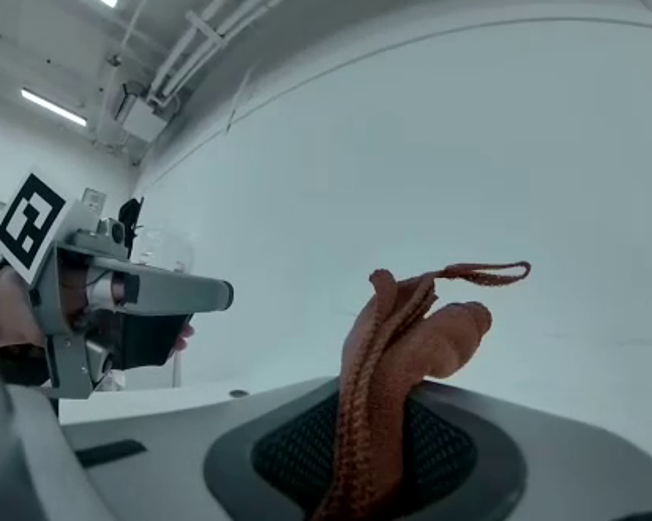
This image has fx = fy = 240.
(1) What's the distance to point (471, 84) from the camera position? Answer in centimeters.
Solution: About 57.8 centimeters
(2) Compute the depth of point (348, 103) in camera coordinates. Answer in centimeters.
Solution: About 89.2 centimeters
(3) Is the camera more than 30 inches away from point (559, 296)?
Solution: No
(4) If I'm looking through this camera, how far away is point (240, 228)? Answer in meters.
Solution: About 1.128 meters
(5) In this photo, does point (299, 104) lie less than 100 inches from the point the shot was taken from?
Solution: Yes
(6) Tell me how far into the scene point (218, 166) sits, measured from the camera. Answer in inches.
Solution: About 59.8 inches
